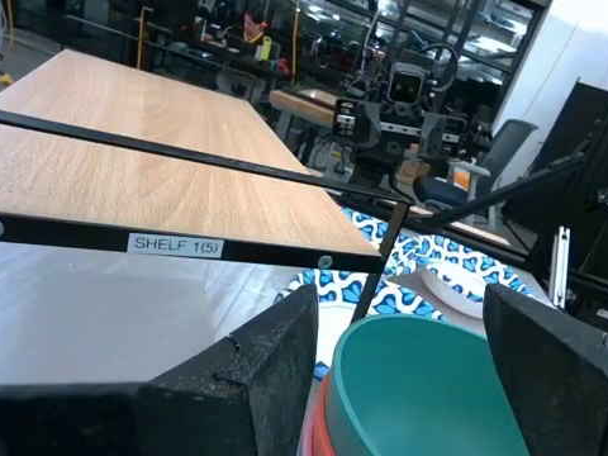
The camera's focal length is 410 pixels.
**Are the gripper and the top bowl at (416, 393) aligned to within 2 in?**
no

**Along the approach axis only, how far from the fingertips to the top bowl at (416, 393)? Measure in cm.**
9.6

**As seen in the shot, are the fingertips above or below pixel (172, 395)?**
above

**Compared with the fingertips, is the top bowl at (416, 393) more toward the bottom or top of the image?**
bottom

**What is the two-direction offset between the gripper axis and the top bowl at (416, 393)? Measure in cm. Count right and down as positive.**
2.0, 11.5

